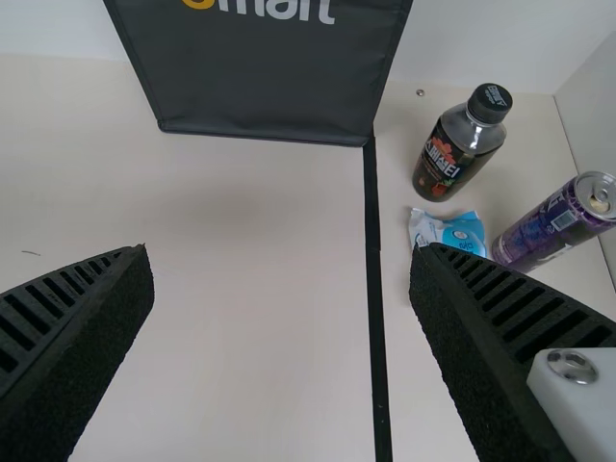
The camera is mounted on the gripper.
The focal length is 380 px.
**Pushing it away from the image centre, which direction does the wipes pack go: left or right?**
Right.

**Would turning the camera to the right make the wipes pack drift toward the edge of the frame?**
No.

